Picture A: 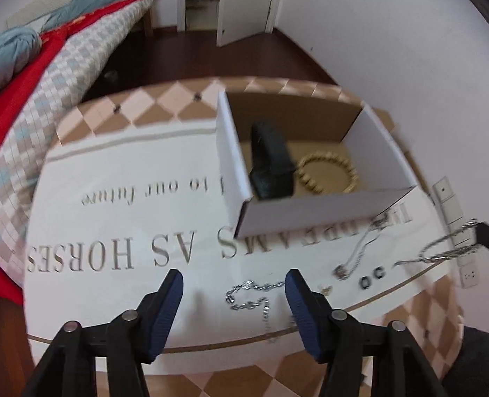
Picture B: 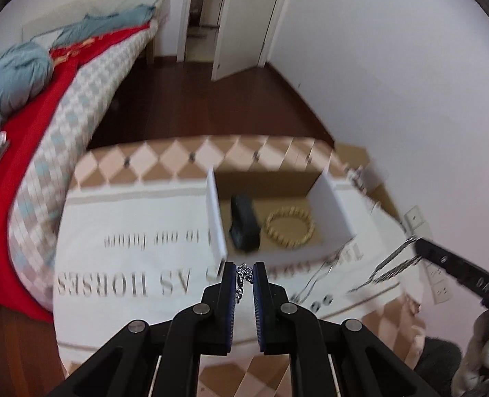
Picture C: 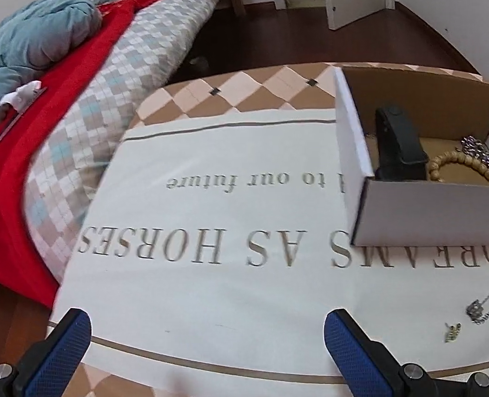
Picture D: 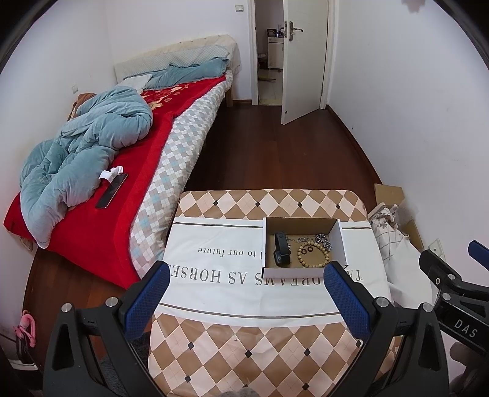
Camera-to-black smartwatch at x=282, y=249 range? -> The depth is 0.389 m.
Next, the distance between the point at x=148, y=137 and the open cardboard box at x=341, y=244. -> Estimated: 0.837 m.
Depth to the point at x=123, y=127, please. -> About 0.602 m from the camera.
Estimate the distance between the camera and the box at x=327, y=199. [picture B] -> Its depth is about 0.306 m.
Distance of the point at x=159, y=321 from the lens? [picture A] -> Around 0.073 m.
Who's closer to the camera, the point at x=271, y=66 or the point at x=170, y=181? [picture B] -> Going with the point at x=170, y=181.
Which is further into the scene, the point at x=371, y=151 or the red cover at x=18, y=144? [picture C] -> It would be the red cover at x=18, y=144.
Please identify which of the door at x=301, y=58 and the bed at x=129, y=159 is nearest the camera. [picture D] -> It looks like the bed is nearer.
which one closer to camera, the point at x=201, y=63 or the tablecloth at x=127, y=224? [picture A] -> That would be the tablecloth at x=127, y=224.
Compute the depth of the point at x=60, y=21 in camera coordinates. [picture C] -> The point at x=60, y=21 sits about 0.474 m away.
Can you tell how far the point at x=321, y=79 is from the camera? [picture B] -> About 1.234 m from the camera.
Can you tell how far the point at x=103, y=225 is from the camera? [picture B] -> Somewhere near 0.258 m.
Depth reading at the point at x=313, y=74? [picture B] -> Roughly 1.308 m from the viewpoint.
